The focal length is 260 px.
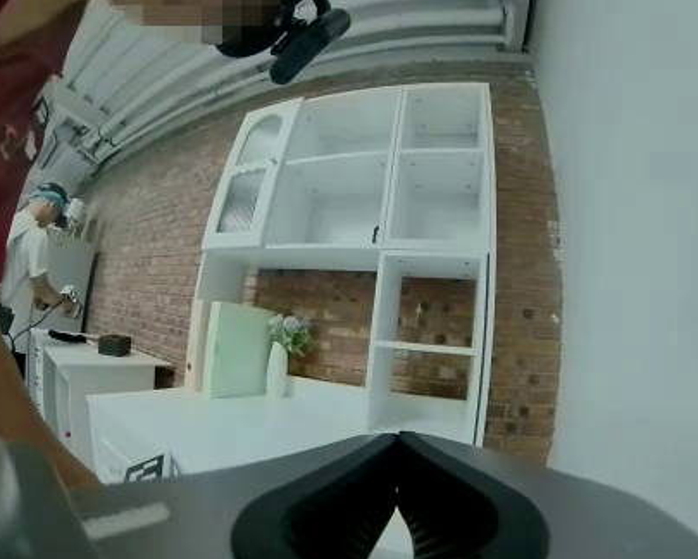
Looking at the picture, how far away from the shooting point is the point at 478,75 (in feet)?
3.612

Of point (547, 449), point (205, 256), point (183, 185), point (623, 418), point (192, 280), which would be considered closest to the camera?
point (623, 418)

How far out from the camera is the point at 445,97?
2.697ft

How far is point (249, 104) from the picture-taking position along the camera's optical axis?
167.5 cm

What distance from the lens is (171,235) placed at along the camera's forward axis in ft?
5.272

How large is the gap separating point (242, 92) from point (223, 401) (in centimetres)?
198.2

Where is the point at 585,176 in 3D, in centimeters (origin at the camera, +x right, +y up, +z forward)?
(71.1, 35.2, 59.4)

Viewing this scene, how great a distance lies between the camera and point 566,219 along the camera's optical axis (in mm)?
738

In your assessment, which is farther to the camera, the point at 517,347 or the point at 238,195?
the point at 238,195

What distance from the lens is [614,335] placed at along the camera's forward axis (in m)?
0.406

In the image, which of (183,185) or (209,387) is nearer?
(209,387)

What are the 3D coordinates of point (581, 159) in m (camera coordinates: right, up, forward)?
(0.719, 0.420, 0.609)

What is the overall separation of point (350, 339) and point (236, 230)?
57.2cm

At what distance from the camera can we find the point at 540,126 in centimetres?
91.6

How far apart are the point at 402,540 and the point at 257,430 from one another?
448 mm

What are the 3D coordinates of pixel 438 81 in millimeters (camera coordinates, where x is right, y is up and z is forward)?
(418, 1052, 1167)

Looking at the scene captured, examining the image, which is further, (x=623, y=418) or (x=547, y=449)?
(x=547, y=449)

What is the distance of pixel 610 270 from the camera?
1.480 feet

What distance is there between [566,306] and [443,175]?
625 millimetres

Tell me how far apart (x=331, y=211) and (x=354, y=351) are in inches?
22.61

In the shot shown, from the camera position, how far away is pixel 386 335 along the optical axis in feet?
2.445

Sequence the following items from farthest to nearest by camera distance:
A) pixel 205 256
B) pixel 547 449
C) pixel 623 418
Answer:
pixel 205 256, pixel 547 449, pixel 623 418

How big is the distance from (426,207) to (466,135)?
0.388 metres
